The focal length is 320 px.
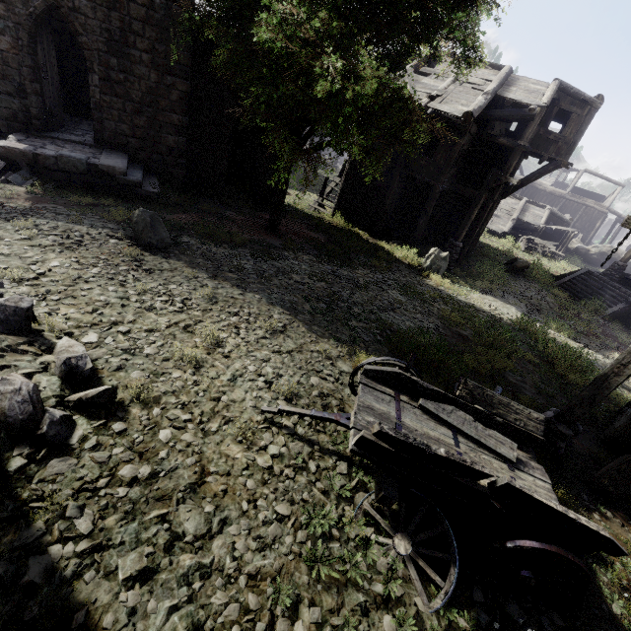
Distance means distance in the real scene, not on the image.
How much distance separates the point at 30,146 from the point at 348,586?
14.7 metres

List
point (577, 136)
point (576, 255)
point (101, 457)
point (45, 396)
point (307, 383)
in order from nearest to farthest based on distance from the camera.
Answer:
point (101, 457) → point (45, 396) → point (307, 383) → point (577, 136) → point (576, 255)

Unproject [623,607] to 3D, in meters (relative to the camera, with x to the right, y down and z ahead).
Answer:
(3.94, 3.74, 4.03)

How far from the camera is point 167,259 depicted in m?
8.20

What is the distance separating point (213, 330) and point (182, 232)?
586 cm

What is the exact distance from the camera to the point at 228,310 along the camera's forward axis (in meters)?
6.98

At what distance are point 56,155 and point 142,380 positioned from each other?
10.6 m

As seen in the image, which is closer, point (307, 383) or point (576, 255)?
point (307, 383)

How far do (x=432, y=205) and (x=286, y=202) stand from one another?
923 centimetres

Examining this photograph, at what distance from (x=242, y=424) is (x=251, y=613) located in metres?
2.01

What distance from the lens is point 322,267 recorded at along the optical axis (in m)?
11.4

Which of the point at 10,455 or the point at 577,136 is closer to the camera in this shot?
the point at 10,455

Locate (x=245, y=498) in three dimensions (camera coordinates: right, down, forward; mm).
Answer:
(-801, 2078, 3584)

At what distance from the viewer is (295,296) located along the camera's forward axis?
8695 millimetres

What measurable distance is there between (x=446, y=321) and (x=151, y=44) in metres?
14.4

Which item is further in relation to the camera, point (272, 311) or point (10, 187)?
point (10, 187)

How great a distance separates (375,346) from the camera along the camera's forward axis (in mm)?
7707

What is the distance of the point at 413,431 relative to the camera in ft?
14.0

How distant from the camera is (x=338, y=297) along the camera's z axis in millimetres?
9602

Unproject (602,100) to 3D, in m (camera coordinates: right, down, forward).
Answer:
(14.25, -10.68, 15.65)

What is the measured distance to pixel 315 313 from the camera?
27.0 ft

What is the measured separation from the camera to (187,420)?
4191 millimetres

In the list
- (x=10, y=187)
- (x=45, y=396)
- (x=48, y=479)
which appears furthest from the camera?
(x=10, y=187)
